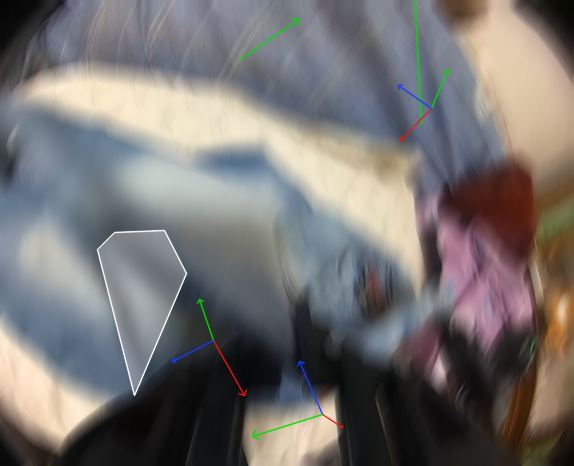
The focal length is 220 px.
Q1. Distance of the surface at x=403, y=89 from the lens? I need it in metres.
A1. 0.241 meters

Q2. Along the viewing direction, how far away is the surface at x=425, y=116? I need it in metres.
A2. 0.260 meters

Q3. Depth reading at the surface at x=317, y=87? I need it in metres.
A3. 0.271 meters

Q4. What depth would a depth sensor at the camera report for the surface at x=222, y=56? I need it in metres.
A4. 0.244 meters

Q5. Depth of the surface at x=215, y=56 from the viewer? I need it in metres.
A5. 0.243 meters

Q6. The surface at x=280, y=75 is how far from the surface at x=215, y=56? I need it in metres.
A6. 0.113 meters

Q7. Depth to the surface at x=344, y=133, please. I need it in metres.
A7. 0.305 meters

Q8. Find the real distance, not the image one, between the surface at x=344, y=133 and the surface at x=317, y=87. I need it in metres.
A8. 0.082 meters

